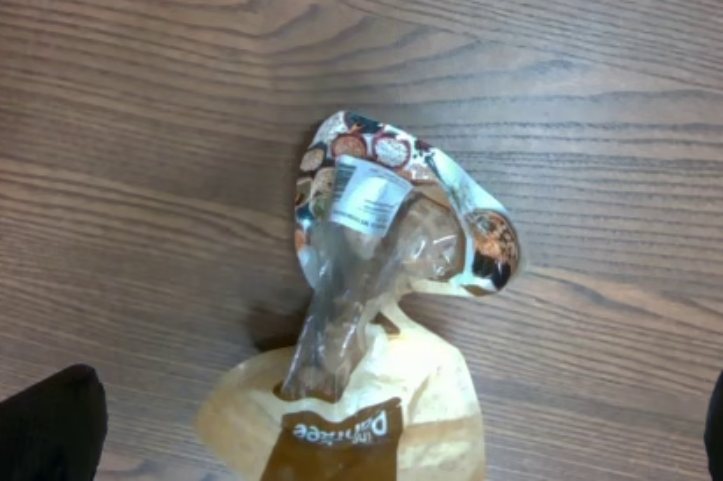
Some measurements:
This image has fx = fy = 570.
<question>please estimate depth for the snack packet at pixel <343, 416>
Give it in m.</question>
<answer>0.291</answer>
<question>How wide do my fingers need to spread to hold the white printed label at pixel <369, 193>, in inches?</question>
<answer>1.3</answer>
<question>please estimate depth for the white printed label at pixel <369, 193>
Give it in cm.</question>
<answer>29.0</answer>
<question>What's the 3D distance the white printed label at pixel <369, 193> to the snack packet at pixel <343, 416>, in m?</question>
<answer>0.115</answer>
